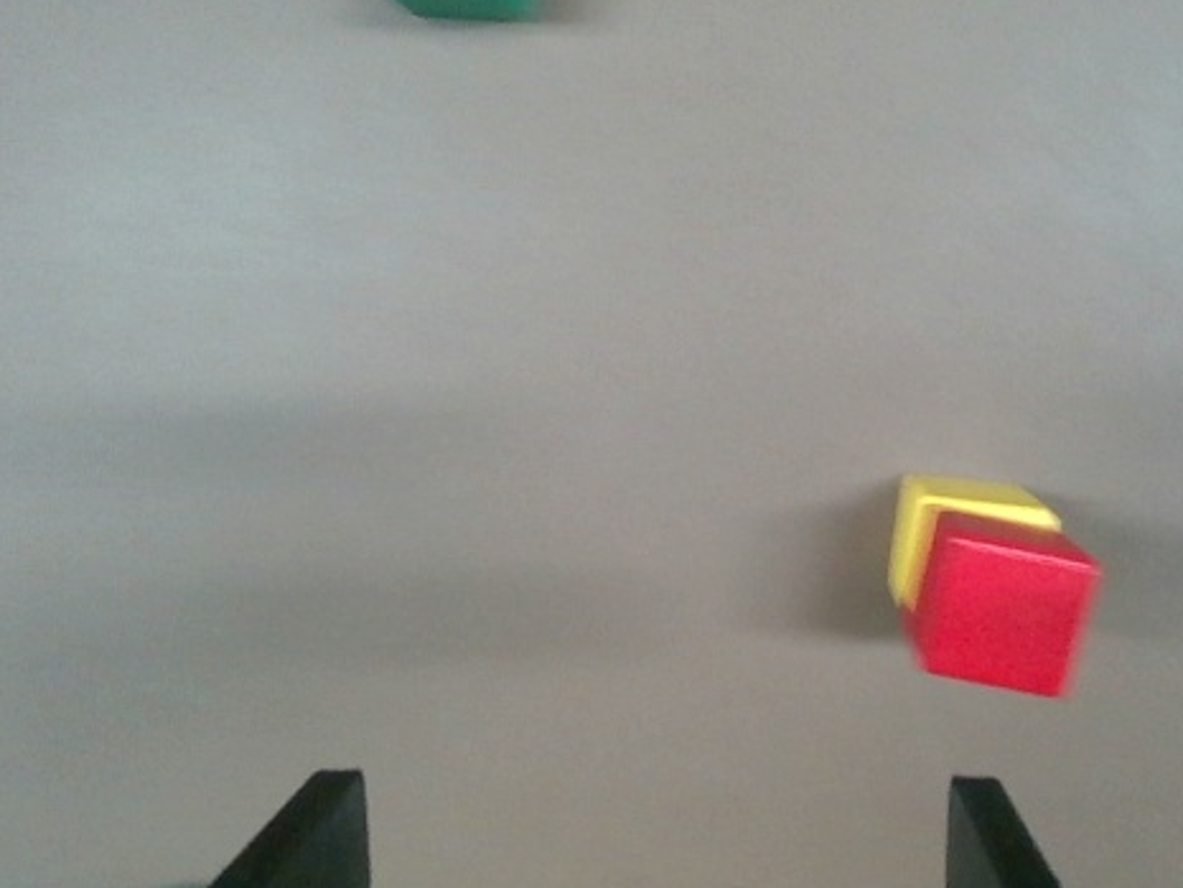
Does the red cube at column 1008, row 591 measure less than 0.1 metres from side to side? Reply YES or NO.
YES
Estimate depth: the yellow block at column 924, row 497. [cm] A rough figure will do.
38 centimetres
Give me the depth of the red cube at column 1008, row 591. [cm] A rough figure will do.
32 centimetres
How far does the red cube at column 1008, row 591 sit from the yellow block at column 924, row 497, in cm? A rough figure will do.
6 centimetres
